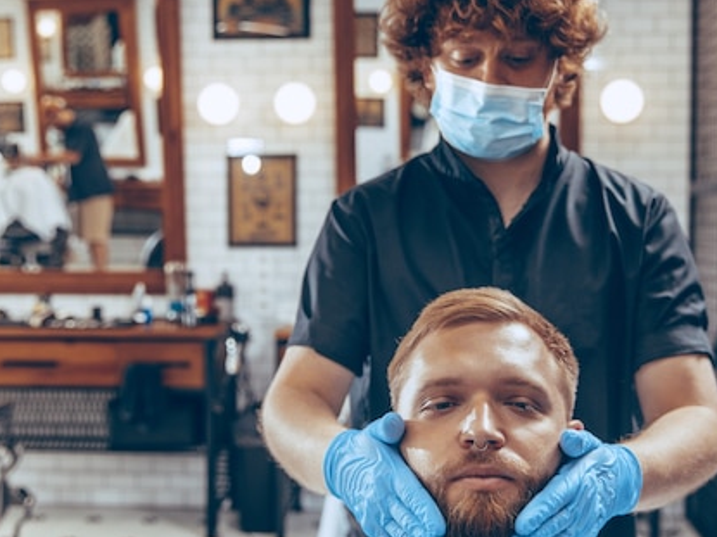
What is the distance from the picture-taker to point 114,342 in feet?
12.5

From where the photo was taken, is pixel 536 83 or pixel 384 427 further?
pixel 536 83

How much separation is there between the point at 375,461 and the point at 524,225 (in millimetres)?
556

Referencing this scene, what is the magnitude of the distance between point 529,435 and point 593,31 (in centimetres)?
72

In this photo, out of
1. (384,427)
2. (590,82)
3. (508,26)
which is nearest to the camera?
(384,427)

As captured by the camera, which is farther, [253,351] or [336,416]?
[253,351]

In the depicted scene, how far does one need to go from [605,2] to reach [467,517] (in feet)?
10.9

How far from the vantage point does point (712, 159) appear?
388 cm

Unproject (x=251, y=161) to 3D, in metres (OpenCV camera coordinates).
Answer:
(-0.50, -0.50, 4.19)

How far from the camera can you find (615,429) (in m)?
1.50

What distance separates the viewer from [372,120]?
406 cm

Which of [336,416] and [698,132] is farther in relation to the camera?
[698,132]

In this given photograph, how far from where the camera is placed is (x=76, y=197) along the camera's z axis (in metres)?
4.26

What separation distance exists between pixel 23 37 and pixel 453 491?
12.4 ft

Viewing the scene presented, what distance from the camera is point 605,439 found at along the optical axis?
1.47 m

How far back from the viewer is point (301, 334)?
153 cm

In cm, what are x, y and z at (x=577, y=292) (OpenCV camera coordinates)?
(36, 4, 144)

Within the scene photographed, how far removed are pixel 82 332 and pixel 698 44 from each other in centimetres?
296

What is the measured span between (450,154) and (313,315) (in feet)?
1.23

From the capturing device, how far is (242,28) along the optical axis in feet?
13.5

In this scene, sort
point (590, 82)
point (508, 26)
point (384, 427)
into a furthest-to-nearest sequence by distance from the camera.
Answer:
1. point (590, 82)
2. point (508, 26)
3. point (384, 427)

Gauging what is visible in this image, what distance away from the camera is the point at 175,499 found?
4345 millimetres

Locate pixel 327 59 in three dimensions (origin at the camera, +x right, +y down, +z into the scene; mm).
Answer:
(-141, -959, 4098)
